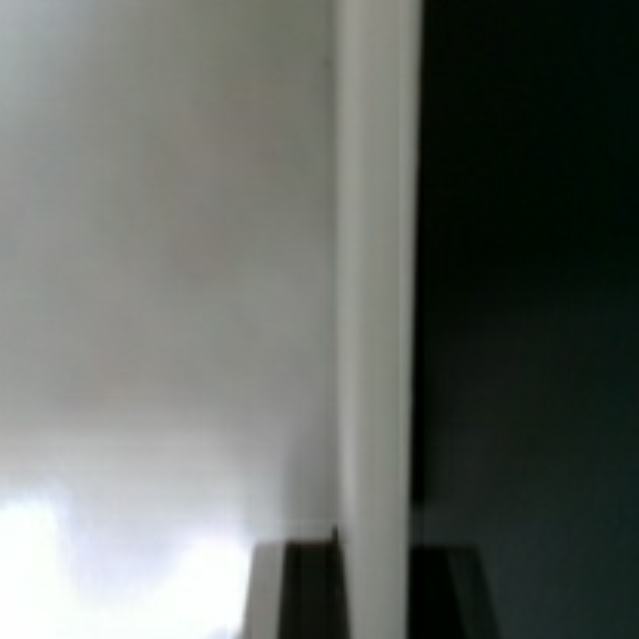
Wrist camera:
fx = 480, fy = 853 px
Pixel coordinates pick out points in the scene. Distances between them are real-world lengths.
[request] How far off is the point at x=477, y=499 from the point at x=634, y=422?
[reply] 3.5 cm
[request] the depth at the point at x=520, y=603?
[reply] 11.0 cm
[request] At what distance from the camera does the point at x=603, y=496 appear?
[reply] 10.6 cm
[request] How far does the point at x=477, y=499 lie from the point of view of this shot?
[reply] 10.4 cm
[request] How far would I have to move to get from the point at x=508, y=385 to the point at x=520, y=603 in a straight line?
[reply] 3.1 cm
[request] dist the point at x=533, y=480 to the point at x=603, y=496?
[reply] 1.7 cm
